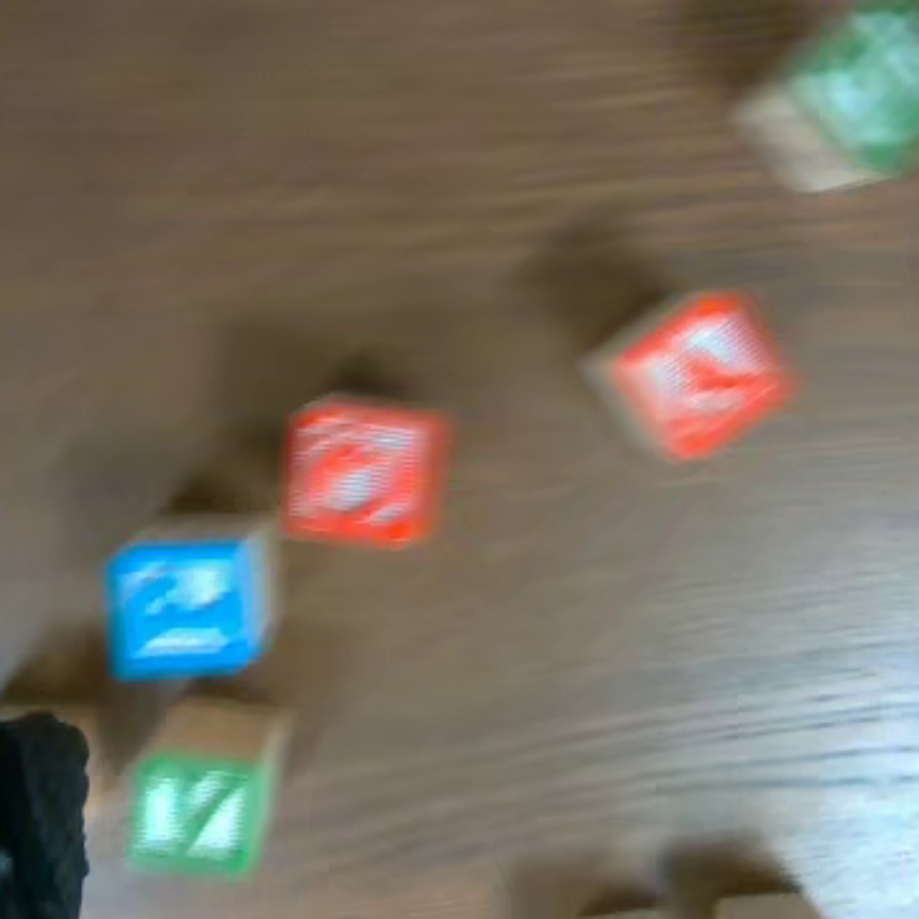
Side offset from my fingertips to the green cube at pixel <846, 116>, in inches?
3.2 in to the right
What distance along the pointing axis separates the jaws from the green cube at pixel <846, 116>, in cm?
13.6 cm
